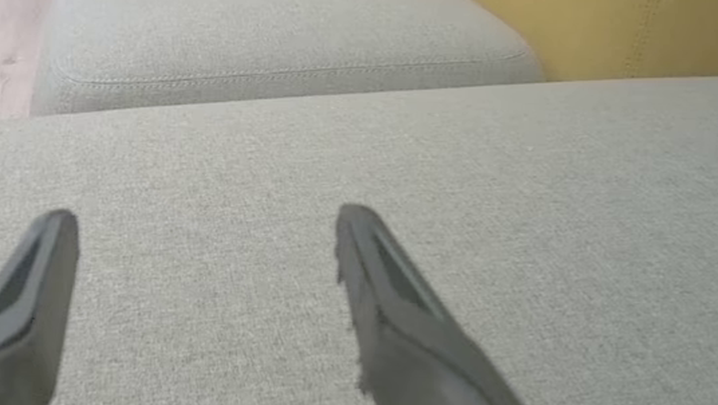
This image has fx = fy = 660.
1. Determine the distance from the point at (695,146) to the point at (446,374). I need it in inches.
17.5 inches
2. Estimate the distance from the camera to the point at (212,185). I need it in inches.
14.7 inches
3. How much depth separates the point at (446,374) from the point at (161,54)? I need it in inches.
22.0 inches
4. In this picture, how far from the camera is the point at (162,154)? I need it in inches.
15.9 inches
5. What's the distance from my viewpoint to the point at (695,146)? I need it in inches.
18.6 inches
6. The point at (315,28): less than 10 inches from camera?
no
